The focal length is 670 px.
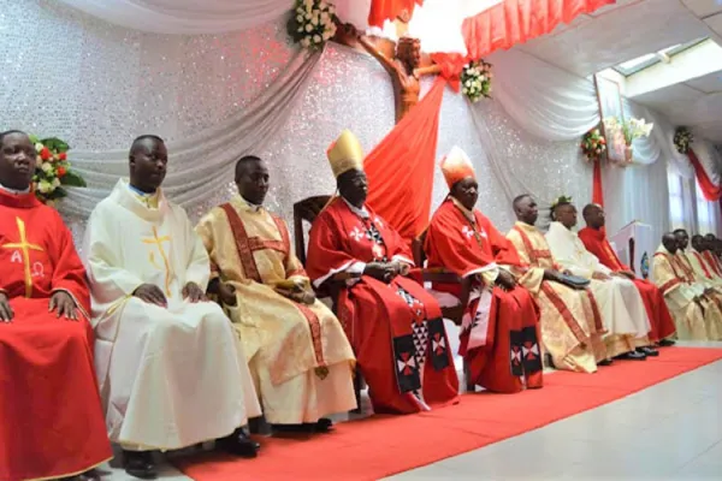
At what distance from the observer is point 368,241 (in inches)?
170

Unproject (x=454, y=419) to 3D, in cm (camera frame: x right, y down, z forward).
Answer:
(52, 99, 371)

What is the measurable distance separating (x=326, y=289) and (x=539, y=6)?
3473mm

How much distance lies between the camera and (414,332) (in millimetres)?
4074

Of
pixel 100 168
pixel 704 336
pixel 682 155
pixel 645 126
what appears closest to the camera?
pixel 100 168

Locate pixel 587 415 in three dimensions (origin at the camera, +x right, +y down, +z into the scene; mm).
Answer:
(1261, 974, 3711)

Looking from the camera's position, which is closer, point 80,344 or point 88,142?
point 80,344

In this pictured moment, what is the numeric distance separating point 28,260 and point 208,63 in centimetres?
225

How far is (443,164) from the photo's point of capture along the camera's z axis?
5.22m

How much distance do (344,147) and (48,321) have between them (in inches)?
89.3

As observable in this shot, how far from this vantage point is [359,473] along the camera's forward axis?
105 inches

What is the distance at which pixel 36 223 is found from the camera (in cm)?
305

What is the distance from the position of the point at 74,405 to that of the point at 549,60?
7.15 meters

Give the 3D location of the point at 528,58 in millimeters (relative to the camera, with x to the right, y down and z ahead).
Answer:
(1987, -2158, 7898)

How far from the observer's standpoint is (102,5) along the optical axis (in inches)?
157

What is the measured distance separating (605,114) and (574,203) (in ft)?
4.79

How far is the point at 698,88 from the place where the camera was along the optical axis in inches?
387

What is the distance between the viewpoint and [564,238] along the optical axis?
6402 millimetres

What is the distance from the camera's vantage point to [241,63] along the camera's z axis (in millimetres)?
4887

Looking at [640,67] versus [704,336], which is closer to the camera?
[704,336]

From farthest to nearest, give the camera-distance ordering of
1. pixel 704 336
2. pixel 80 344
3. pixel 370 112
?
pixel 704 336 → pixel 370 112 → pixel 80 344

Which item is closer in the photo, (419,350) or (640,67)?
(419,350)

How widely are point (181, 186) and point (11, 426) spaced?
221 centimetres
